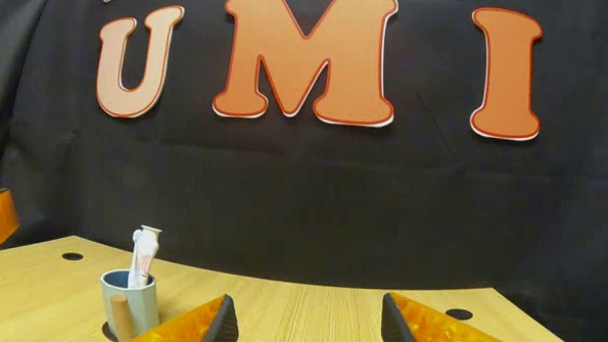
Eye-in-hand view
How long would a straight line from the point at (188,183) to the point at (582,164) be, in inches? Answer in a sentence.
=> A string stretched from the point at (188,183) to the point at (582,164) would measure 24.4 inches.
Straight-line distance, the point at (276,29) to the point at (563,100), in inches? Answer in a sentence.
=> Between the point at (276,29) and the point at (563,100), the distance is 17.7 inches.
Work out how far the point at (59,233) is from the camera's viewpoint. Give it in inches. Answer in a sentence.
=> The camera sees the point at (59,233) at a depth of 23.6 inches.
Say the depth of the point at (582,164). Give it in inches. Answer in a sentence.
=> The distance between the camera and the point at (582,164) comes out to 13.8 inches.
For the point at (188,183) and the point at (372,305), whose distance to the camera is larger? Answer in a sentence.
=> Between the point at (372,305) and the point at (188,183), the one that lies farther from the camera is the point at (188,183).
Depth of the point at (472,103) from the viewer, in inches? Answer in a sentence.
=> Along the camera's viewing axis, the point at (472,103) is 15.6 inches out.
